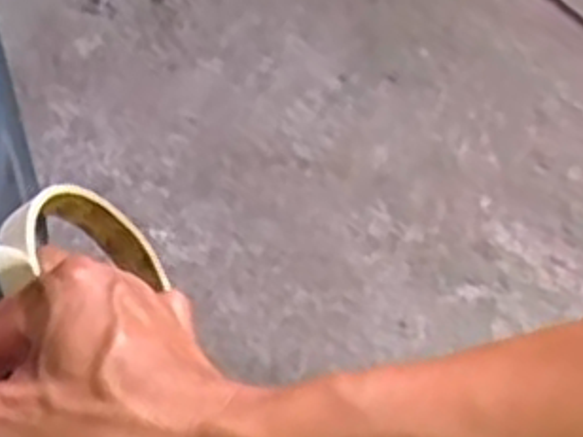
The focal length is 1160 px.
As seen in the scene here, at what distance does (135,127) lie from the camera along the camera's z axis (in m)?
0.733

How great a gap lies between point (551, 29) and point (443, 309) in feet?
0.758

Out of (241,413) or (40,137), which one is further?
(40,137)

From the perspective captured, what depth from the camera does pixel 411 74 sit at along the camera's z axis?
0.778 m

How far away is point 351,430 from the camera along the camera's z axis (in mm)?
352

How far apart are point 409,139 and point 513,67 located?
0.314 ft

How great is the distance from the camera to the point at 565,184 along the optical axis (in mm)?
751

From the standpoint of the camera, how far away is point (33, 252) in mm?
443

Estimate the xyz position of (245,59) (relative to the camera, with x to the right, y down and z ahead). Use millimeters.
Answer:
(-31, -106, 766)

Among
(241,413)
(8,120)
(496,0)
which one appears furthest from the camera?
(496,0)

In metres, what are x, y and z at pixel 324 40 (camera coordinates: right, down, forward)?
(0.022, -0.120, 0.782)

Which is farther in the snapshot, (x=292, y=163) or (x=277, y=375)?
(x=292, y=163)

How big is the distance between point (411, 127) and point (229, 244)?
0.149 m

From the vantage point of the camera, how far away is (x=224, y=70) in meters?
0.761

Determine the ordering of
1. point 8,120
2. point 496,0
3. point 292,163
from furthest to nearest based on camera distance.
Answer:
1. point 496,0
2. point 292,163
3. point 8,120

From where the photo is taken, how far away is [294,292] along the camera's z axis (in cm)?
69.2

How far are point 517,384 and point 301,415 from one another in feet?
0.213

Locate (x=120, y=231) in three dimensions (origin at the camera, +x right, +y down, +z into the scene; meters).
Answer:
(-0.075, 0.006, 0.506)

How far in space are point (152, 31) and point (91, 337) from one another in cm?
42.5

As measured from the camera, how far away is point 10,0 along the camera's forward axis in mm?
765

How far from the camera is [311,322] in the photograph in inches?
26.91

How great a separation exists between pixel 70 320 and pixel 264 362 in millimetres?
292

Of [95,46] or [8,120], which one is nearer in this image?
[8,120]
